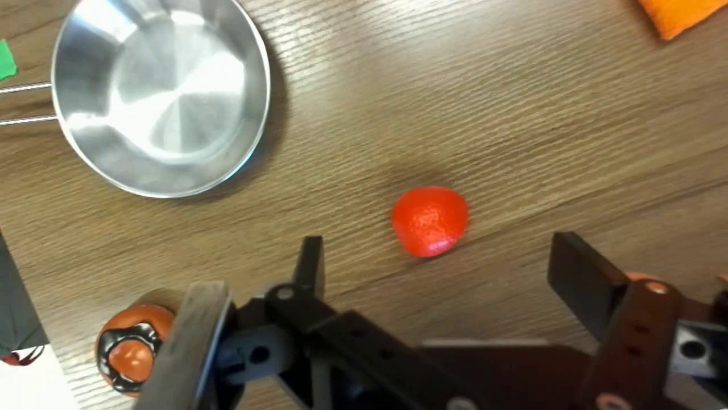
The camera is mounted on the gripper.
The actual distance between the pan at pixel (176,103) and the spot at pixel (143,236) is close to 4 in.
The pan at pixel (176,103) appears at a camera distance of 11 in.
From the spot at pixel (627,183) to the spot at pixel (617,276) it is 7 in.
